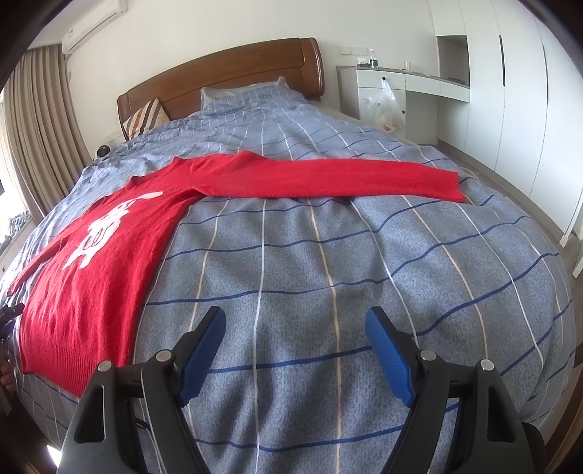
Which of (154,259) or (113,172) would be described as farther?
(113,172)

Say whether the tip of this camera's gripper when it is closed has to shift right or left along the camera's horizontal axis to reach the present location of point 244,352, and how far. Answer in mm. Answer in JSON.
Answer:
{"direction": "left", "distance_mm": 30}

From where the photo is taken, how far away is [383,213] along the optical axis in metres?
0.19

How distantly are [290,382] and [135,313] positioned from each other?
12.8 cm

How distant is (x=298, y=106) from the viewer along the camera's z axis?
0.87m

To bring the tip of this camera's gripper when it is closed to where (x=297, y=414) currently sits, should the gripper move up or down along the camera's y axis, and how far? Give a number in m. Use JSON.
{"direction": "down", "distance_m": 0.051}

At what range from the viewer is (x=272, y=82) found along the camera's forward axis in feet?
4.32

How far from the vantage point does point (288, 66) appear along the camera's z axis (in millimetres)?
1318

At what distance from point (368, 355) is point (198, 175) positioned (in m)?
0.37

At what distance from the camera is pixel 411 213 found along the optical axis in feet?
0.59

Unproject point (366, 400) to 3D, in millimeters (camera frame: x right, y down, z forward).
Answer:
(39, 81, 98)

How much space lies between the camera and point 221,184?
283mm

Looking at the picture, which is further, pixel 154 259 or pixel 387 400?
pixel 154 259

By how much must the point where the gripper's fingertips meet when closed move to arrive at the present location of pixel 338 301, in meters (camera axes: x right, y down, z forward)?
(0.027, -0.004, 0.012)

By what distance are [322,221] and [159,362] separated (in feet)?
0.57

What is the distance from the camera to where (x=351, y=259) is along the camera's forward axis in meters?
0.17

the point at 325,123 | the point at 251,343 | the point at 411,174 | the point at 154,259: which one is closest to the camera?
the point at 251,343

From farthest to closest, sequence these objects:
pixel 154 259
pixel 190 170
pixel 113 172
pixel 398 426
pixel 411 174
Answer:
pixel 113 172 > pixel 190 170 > pixel 411 174 > pixel 154 259 > pixel 398 426

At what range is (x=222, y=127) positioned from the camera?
2.666 feet

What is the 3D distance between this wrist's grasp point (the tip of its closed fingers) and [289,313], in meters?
0.007

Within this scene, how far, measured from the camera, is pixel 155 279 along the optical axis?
168 millimetres

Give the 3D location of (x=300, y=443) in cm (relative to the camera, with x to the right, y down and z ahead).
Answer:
(0.3, 10.4, 8.9)

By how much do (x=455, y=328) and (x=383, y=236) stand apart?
0.10m

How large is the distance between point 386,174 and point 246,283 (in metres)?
0.20

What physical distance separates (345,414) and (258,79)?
75.46 inches

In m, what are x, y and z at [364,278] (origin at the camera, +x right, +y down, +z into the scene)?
(0.050, 0.020, 0.157)

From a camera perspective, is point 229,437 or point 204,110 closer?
point 229,437
